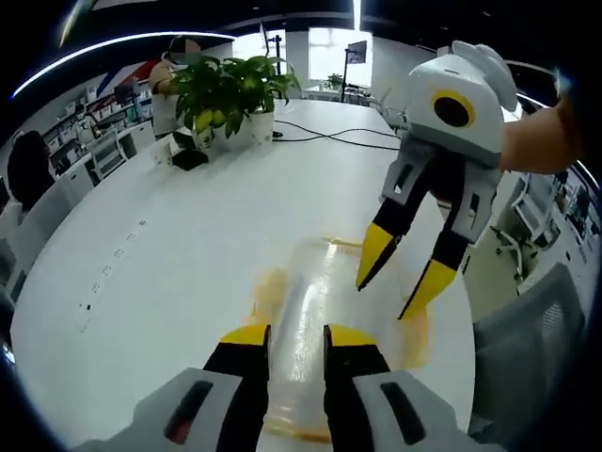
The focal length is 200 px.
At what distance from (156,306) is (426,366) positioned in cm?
34.4

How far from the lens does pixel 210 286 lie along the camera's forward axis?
23.3 cm

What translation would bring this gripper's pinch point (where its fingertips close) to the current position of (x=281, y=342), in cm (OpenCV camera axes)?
(-1.4, 6.5, 6.4)

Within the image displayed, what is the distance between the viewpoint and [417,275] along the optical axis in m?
0.245

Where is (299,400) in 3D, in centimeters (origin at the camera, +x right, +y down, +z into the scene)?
(0.2, 16.2, 14.2)

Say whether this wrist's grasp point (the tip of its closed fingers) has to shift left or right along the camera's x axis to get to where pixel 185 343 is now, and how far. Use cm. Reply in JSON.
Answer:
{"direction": "left", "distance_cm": 12.5}

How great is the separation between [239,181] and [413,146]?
363 millimetres

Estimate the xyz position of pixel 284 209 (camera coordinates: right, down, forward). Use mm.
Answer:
(-22, -41, 341)

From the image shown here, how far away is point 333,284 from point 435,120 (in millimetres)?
208

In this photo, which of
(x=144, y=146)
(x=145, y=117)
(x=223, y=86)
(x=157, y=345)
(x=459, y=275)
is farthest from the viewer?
(x=145, y=117)

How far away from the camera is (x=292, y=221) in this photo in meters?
0.320

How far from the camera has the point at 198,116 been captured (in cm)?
38.2

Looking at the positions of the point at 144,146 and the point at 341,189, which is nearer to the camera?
the point at 341,189

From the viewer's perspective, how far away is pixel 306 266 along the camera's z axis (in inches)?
10.25

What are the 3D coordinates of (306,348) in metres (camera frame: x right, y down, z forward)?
(0.009, 0.121, 0.183)

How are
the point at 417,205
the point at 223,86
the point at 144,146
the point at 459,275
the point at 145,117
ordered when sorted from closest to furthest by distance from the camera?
the point at 417,205, the point at 459,275, the point at 223,86, the point at 144,146, the point at 145,117

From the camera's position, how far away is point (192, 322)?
19.6cm

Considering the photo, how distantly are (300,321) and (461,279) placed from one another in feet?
0.862

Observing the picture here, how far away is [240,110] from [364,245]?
496 millimetres

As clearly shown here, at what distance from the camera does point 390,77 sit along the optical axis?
8.680 ft

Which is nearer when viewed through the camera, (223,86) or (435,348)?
(435,348)

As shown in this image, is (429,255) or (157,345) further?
(429,255)

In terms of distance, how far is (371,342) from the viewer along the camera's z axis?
83 millimetres

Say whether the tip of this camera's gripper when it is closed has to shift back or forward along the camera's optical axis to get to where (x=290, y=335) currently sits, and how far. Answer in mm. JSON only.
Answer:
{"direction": "forward", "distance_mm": 70}

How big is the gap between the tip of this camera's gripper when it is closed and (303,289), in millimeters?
112

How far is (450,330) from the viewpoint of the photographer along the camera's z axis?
179mm

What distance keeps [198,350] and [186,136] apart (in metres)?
0.630
